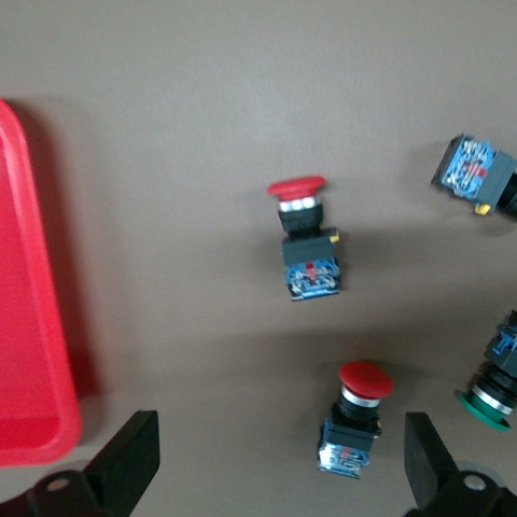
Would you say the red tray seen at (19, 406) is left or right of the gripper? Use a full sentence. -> The lateral correction needed for the red tray seen at (19, 406) is to the left.
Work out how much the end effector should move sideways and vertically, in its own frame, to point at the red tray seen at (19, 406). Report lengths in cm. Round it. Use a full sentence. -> The in-plane displacement from the gripper axis to the red tray seen at (19, 406) amounts to 23 cm left and 7 cm down.
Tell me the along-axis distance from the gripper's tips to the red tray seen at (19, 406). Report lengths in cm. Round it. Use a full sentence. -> The approach depth from the fingertips to the red tray seen at (19, 406) is about 17 cm.
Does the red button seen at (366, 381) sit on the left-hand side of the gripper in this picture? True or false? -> False
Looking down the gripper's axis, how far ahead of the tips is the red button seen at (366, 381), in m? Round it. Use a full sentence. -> The remaining forward travel before the fingers are even with the red button seen at (366, 381) is 0.13 m.
